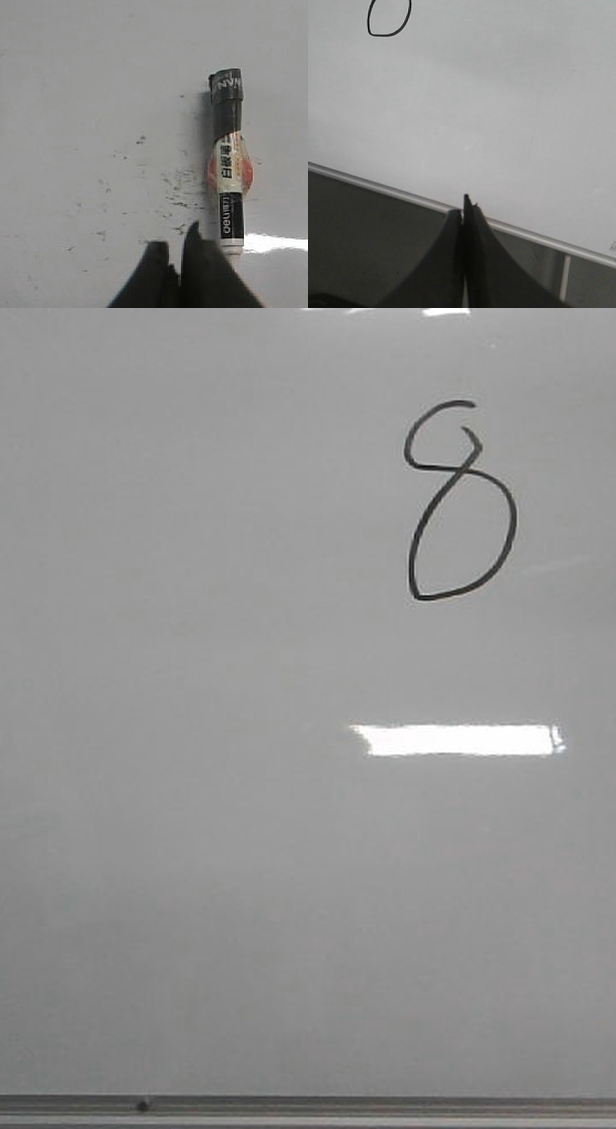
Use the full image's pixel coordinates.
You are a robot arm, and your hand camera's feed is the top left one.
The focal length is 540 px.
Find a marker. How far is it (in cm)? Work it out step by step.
Pixel: (228, 170)
Edge pixels: (208, 162), (251, 162)
Size in pixels = 251 − 208 = 43 px
Actual size ≈ 2.7 cm
Distance = focal length × actual size ÷ size in pixels = 540 × 2.7 ÷ 43 = 33.9 cm
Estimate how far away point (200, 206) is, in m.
0.352
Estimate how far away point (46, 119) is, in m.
0.364
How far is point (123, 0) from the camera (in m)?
0.384
